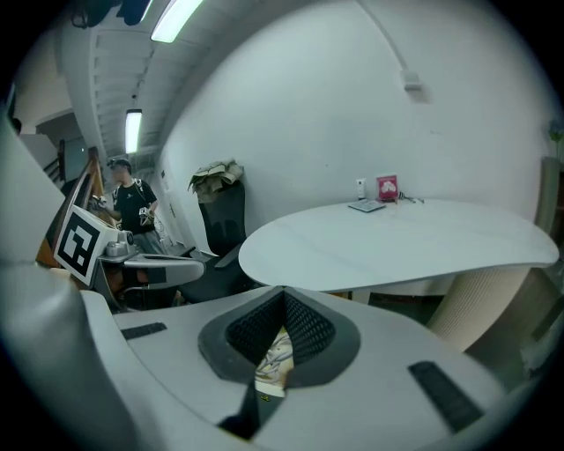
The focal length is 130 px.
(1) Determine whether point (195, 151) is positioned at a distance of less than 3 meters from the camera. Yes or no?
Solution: Yes.
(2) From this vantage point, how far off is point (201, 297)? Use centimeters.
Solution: 65.5 centimeters.
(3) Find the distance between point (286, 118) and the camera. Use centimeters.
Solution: 65.6 centimeters.
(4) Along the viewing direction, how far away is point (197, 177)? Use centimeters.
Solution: 82.6 centimeters.
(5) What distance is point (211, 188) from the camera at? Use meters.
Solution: 0.872 meters.
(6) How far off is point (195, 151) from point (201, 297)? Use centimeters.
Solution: 145.9 centimeters.
